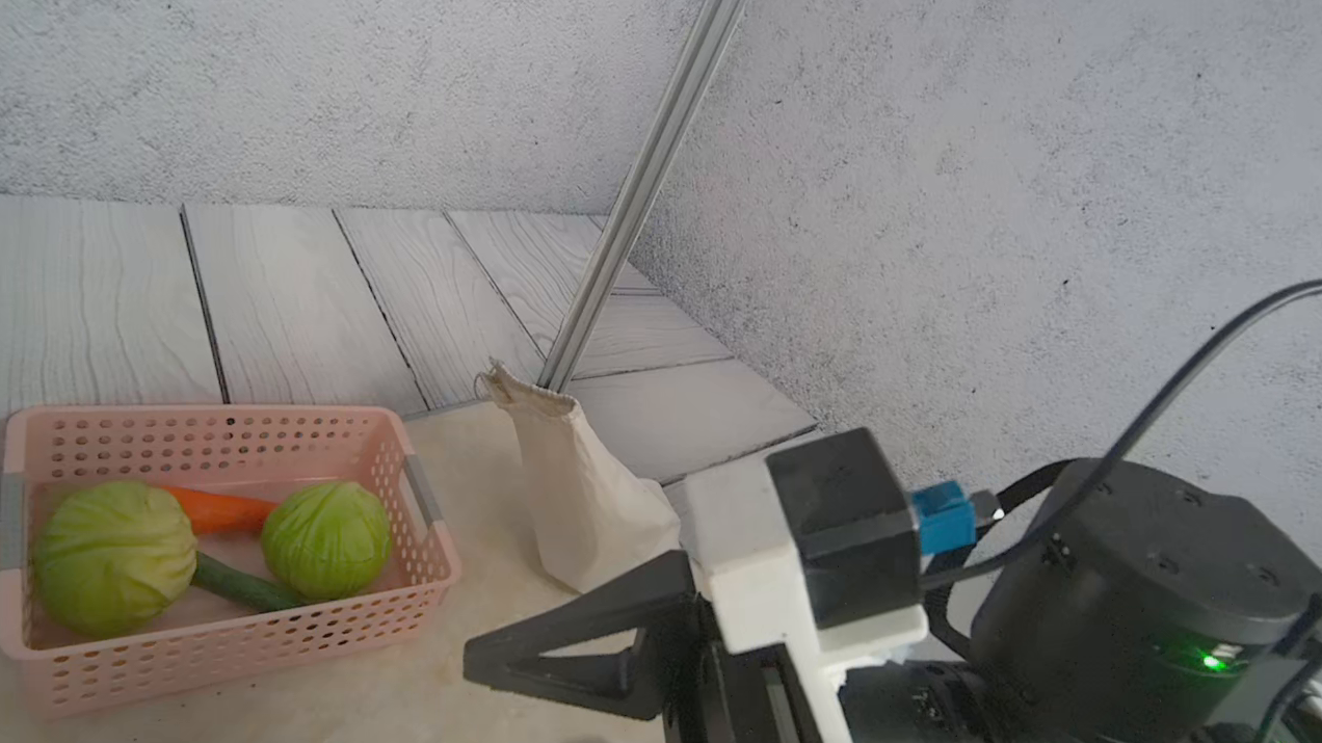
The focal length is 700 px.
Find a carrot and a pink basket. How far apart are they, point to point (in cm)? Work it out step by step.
Carrot: pixel (221, 512), depth: about 58.0 cm
Pink basket: pixel (257, 451), depth: about 62.1 cm
Difference across the image: about 4.5 cm
Depth difference = 62.1 - 58.0 = 4.1 cm
Total distance = sqrt(difference across the image^2 + depth difference^2) = sqrt(4.5^2 + 4.1^2) = 6.1 cm
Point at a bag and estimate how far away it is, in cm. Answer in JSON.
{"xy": [603, 516], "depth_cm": 56.5}
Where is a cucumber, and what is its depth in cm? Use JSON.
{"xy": [215, 577], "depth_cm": 53.2}
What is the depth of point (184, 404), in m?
0.577
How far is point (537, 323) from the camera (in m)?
0.944
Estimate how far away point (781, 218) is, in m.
0.828
